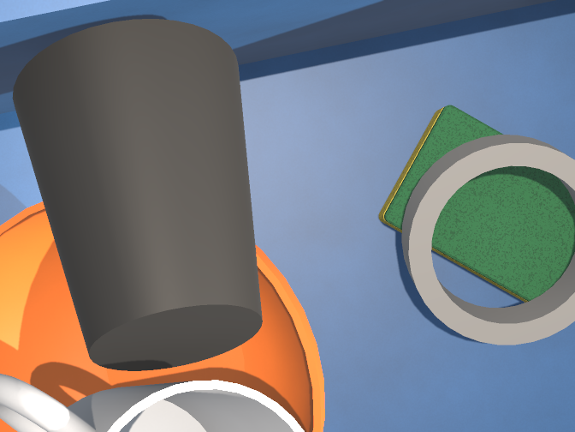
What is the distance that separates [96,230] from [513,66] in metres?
0.293

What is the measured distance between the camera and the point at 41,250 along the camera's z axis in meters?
0.485

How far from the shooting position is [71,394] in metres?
0.517

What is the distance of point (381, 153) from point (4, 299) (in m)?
0.203

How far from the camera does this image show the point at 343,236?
1.856 feet

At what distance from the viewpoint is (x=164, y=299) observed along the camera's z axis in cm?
34.2

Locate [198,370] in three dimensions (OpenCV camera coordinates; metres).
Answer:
(-0.041, 0.071, 0.507)

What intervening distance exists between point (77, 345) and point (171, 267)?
0.189m

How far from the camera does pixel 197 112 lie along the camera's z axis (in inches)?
14.54

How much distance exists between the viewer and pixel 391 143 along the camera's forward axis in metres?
0.567

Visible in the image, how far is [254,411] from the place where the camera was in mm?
391

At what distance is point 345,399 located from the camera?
1.858 feet

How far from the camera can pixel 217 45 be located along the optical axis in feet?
1.279

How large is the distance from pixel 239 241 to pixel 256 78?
0.703 ft

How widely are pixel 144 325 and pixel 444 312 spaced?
20.6 centimetres

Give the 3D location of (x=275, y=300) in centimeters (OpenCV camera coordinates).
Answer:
(-0.5, 3.6, 47.3)

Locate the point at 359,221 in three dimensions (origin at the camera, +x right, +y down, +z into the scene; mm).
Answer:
(37, 3, 566)
